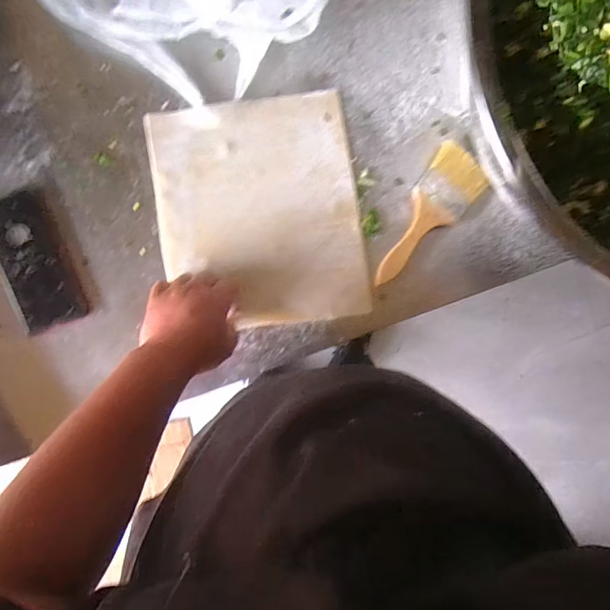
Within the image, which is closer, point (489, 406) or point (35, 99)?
point (35, 99)

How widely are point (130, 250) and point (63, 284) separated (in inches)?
3.33

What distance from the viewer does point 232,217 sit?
0.518m

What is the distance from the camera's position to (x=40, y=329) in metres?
0.499

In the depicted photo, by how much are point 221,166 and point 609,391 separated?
57.19 inches

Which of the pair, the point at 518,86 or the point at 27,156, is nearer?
the point at 518,86

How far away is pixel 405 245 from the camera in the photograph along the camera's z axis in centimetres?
52.9

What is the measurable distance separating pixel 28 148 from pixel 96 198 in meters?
0.094

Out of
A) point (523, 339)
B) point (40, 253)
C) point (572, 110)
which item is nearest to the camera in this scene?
point (572, 110)

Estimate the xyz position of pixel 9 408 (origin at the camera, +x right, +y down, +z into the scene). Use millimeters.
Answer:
(-388, 136, 559)

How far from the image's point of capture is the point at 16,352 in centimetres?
58.3

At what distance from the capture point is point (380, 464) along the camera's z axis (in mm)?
287

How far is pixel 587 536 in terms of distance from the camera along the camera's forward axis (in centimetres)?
139.1

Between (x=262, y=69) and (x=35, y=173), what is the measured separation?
0.291 metres

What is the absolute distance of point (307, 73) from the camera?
52.6cm

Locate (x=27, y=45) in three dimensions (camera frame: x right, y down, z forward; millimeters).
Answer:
(-316, -296, 487)

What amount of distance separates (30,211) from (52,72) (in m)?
0.163

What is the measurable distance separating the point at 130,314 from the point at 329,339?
0.245 meters

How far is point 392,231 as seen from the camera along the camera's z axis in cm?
53.9

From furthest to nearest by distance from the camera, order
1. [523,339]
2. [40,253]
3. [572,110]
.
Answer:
[523,339]
[40,253]
[572,110]

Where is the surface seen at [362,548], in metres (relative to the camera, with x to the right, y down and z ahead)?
(0.034, 0.146, 0.255)

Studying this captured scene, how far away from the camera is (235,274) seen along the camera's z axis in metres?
0.510

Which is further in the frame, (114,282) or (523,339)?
(523,339)
